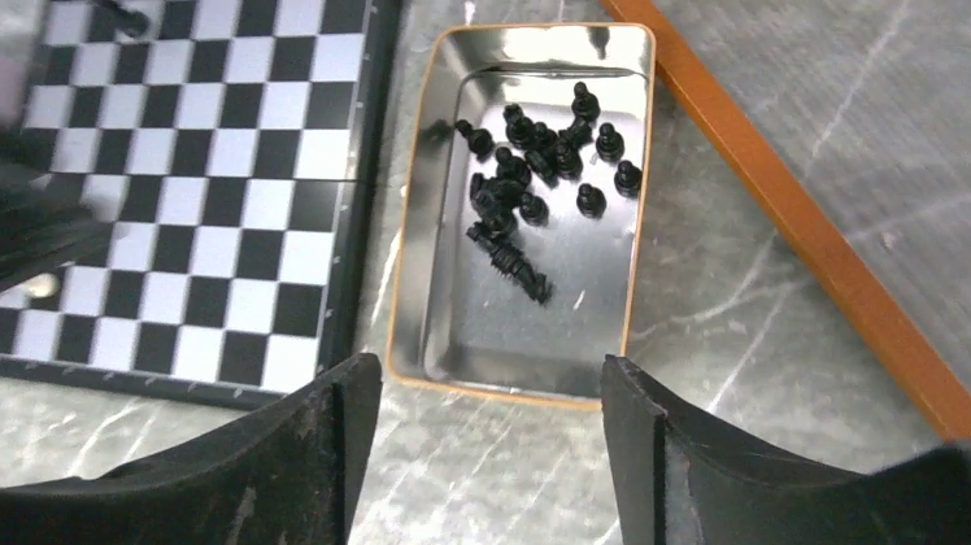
The black pawn at (609, 140) lies to the gripper's right.
To line up with the board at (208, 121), the gripper must shift left.
The approach-axis offset between the TCP and the board is 0.242 meters.
The camera's distance to the black pawn at (609, 140) comes out to 0.305 meters.
